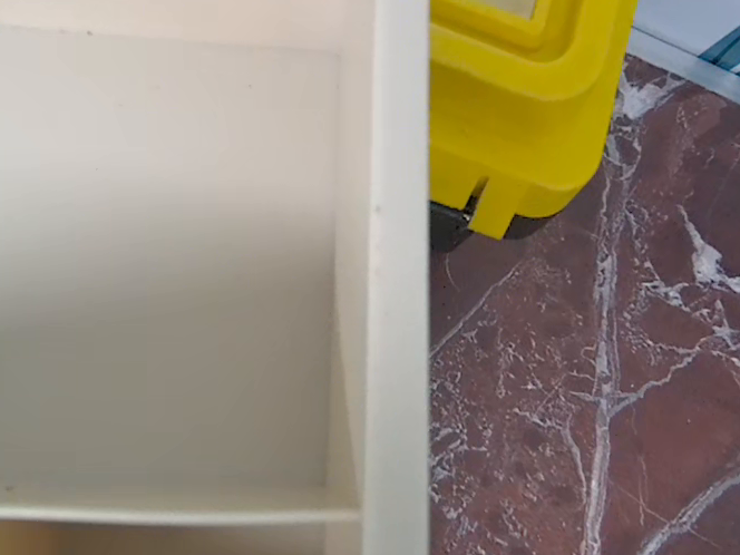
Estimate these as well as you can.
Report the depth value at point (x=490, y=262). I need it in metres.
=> Somewhere near 0.405 m.
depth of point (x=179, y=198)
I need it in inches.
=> Approximately 6.0 in.
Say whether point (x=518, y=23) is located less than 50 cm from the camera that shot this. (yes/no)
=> Yes
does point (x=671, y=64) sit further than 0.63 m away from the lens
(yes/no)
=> No
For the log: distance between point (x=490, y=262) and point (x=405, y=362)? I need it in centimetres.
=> Best guess: 32.3 cm.
